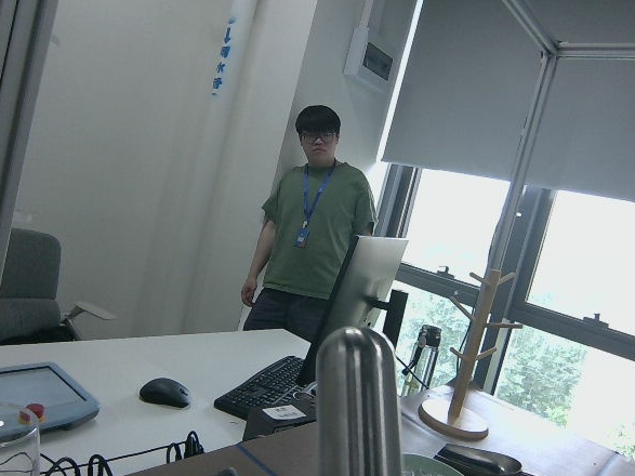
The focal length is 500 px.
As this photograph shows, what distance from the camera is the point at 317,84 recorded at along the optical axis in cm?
253.6

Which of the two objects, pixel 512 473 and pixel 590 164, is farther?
pixel 590 164

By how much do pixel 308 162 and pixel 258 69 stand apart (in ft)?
1.931

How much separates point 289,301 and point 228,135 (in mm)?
979

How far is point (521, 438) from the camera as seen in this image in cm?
108.7

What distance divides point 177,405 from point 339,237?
1291 mm

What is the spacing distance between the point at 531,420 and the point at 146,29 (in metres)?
2.335

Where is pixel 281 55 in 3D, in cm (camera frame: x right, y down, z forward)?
(-17.5, -89.6, 248.5)

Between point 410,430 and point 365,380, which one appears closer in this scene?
point 365,380

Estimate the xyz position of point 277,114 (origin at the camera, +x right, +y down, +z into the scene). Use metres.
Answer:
(-0.195, -0.606, 2.473)

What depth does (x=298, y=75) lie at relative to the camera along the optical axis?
2412 mm

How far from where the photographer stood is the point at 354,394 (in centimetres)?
12.8

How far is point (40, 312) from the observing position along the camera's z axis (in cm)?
192.1

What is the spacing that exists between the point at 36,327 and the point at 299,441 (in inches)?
57.49

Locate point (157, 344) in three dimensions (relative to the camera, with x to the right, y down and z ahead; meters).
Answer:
(-0.452, 0.301, 1.428)

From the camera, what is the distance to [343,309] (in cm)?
103.5

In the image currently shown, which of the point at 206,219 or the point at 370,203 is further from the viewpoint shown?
the point at 206,219

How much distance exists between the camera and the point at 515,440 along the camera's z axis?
3.495 feet

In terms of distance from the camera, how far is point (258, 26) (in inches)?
102.22

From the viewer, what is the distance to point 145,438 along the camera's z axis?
3.053ft

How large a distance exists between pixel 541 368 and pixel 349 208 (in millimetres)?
1388

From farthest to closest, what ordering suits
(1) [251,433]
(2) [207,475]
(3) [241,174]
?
(3) [241,174]
(1) [251,433]
(2) [207,475]

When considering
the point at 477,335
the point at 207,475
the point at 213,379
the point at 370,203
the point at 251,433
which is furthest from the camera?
the point at 370,203
